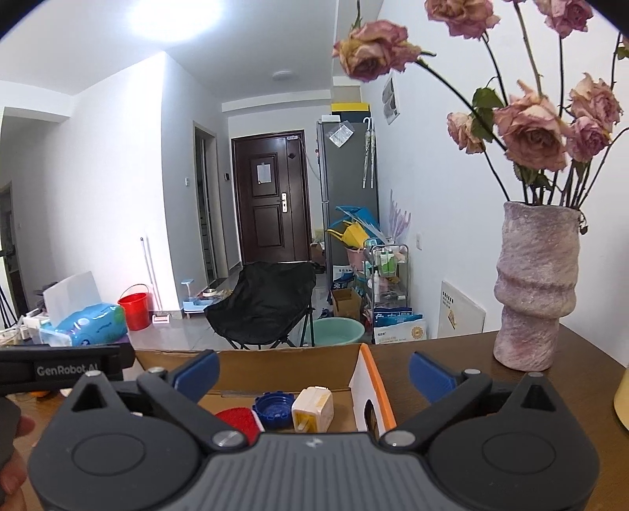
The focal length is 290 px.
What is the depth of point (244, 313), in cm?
158.6
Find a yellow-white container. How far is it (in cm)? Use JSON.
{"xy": [313, 407], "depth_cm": 28.1}
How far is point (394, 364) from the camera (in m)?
0.41
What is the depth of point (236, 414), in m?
0.28
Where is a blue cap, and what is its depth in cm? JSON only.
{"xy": [271, 407], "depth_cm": 31.7}
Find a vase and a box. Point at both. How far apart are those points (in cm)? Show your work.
Vase: at (538, 263), depth: about 28.9 cm
Box: at (346, 300), depth: about 215.8 cm
Difference in the image plane: about 16.5 cm
Depth difference = 215.8 - 28.9 = 186.9 cm
Total distance = sqrt(difference in the image plane^2 + depth difference^2) = sqrt(16.5^2 + 186.9^2) = 187.6 cm
